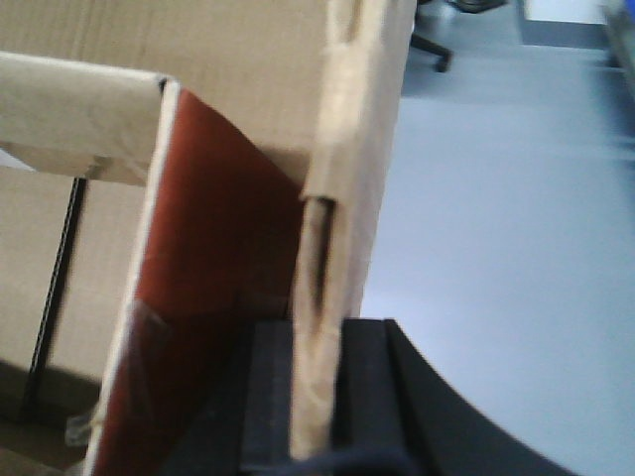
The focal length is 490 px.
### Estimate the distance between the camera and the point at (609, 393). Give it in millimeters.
Around 1001 mm

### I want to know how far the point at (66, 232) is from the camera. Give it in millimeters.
Around 271 mm

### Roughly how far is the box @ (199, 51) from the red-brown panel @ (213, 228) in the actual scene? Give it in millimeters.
Around 173 mm

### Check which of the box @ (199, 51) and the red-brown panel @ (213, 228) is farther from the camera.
The box

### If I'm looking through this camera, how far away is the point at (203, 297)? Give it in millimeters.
Around 138 mm

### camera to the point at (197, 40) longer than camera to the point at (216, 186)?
Yes

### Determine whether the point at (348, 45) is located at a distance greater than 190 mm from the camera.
No

